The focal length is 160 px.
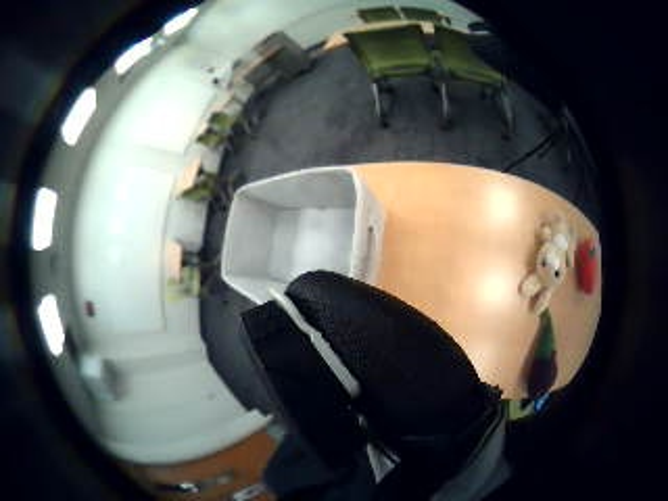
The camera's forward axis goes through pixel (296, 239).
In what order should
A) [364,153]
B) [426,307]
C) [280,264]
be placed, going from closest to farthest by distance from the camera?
[426,307]
[280,264]
[364,153]

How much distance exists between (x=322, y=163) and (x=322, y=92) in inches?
43.98

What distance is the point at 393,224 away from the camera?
31.7 centimetres

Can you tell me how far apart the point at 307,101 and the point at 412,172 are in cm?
202.5

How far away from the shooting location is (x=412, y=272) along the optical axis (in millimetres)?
279

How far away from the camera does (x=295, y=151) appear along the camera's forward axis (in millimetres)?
1545

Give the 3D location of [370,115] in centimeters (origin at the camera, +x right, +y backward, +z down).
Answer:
(63.6, -109.6, -107.3)

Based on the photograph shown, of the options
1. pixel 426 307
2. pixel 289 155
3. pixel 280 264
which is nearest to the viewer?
pixel 426 307

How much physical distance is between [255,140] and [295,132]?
0.731 meters

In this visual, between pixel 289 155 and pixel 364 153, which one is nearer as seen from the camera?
pixel 364 153

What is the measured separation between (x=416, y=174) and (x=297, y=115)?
1918 millimetres

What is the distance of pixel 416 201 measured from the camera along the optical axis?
0.291 m

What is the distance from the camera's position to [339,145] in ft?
4.110

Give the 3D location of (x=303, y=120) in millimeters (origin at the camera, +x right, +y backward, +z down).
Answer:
(79, -1566, -1359)

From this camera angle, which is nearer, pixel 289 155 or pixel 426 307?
pixel 426 307

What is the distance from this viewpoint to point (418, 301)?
26.1 cm

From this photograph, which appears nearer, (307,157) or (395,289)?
(395,289)

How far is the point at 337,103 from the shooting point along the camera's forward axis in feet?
4.360

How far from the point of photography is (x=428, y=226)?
0.888ft

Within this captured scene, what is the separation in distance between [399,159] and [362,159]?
0.285 m

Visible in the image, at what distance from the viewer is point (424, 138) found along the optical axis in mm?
827

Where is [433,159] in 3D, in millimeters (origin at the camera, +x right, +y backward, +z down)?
(909, -795, -535)

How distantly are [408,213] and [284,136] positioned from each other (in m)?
1.840
